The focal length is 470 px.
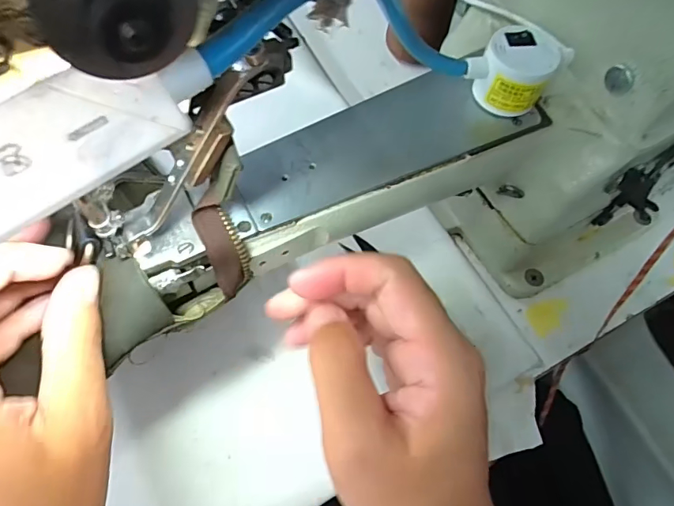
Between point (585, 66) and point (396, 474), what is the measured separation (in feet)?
0.771

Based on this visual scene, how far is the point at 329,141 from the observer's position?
245 mm

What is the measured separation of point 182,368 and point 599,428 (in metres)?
0.535

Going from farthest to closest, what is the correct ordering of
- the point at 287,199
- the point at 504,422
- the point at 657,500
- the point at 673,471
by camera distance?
the point at 657,500 > the point at 673,471 > the point at 504,422 > the point at 287,199

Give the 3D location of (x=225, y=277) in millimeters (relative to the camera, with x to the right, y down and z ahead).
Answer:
(-52, 11, 220)

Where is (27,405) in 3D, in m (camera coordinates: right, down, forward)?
(-0.113, 0.056, 0.172)

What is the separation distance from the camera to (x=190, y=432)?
0.308m

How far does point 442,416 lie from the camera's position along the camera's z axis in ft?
0.568

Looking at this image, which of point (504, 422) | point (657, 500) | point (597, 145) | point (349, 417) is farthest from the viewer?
point (657, 500)

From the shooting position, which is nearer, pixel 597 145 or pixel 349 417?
pixel 349 417

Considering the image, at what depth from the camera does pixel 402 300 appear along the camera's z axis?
0.186 meters

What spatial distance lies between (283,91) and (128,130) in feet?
1.201

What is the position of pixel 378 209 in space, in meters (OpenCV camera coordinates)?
(0.022, -0.023, 0.249)

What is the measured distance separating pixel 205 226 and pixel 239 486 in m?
0.179

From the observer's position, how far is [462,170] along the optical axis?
0.831 ft

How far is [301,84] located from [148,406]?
1.029 ft

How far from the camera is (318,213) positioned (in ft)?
0.757

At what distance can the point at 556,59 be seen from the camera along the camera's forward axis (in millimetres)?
235

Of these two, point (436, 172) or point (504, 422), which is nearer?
point (436, 172)

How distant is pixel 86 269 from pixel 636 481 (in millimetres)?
662

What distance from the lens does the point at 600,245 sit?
38.5 centimetres

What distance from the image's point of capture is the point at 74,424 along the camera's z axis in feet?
0.567

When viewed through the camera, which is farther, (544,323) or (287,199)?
(544,323)
